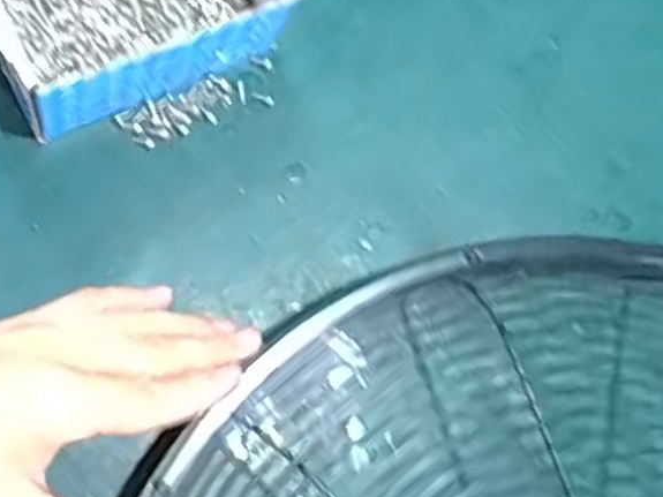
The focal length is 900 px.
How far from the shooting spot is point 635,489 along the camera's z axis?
0.46 m

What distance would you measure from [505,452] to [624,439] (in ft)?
0.19

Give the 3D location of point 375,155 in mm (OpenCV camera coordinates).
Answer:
(19, -46, 449)

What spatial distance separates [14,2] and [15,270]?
12.6 centimetres

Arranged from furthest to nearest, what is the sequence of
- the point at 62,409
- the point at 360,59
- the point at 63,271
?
the point at 360,59 > the point at 63,271 > the point at 62,409

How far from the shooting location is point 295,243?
0.43 m

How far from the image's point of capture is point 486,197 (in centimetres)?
46.1

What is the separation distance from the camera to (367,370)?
435mm

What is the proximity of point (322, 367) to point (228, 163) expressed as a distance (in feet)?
0.34

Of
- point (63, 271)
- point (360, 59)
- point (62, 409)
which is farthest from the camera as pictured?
point (360, 59)

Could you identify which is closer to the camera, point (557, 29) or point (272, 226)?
point (272, 226)

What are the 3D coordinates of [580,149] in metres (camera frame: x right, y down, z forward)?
(0.119, -0.051, 0.482)

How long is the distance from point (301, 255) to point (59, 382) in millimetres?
137

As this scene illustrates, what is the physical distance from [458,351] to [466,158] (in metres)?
0.09

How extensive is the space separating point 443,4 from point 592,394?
0.20 m

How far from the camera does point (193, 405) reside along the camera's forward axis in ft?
1.21

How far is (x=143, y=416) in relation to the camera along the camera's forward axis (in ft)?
1.16

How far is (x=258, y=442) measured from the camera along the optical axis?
0.41m

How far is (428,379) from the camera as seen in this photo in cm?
44.1

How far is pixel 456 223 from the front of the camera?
452 millimetres

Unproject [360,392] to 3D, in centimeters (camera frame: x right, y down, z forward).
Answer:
(1.0, 6.5, 43.3)

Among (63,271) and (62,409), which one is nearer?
(62,409)

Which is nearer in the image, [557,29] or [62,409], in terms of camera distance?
[62,409]
